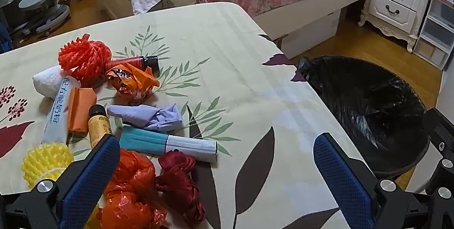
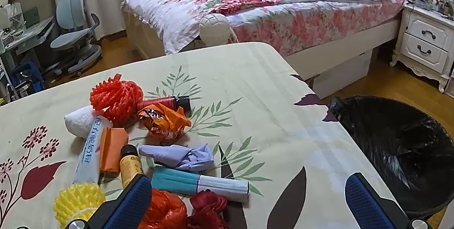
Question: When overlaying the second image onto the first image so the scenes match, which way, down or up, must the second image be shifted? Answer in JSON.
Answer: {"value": "up"}

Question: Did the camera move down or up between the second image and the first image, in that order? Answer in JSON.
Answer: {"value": "down"}

